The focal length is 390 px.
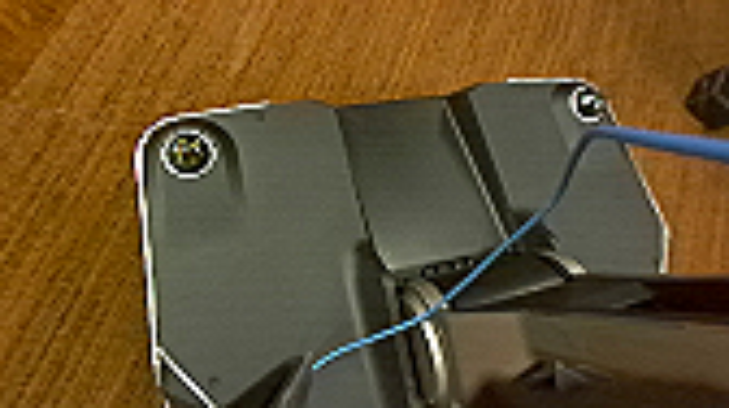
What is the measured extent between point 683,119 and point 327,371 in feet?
3.850

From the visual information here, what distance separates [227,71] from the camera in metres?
0.751

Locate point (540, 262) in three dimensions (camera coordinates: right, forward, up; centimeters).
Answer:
(17.3, 38.7, -5.8)

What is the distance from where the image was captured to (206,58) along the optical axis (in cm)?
74.5

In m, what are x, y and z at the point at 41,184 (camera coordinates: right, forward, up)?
(-0.524, 0.637, 0.032)

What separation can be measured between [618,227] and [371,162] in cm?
35.1

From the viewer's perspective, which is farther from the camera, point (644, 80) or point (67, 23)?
point (644, 80)

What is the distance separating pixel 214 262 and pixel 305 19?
0.601 meters

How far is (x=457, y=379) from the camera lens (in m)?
0.312

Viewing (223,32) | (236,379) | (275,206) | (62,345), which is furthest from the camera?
(223,32)

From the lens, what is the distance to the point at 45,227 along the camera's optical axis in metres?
0.625

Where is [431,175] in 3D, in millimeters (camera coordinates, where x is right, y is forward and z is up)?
(90, 525, 38)

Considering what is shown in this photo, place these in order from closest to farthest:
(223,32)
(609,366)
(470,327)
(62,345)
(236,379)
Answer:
(609,366) < (470,327) < (236,379) < (62,345) < (223,32)

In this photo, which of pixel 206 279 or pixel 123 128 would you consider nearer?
pixel 206 279

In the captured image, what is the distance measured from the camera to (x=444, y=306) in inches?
13.37

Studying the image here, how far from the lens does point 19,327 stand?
592mm

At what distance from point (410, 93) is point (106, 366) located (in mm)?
737

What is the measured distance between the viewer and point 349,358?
39.4 cm

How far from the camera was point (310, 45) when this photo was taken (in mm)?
807

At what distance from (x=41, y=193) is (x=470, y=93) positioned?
69.0 centimetres

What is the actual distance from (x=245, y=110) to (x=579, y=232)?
1.491ft

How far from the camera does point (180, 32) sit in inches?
29.22
